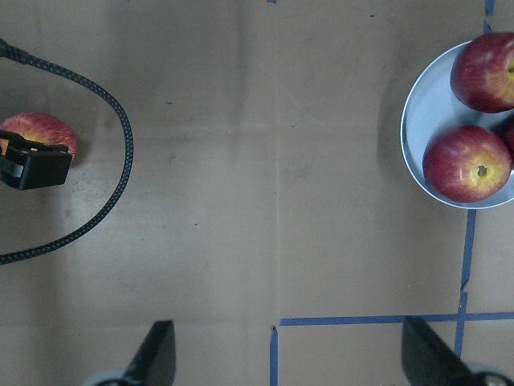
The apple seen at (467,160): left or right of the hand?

Right

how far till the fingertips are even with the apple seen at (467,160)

21.5 centimetres

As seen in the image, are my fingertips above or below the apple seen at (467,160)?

Below

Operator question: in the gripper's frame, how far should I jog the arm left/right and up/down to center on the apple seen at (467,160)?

Right 19.0 centimetres / up 6.9 centimetres

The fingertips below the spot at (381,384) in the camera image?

No

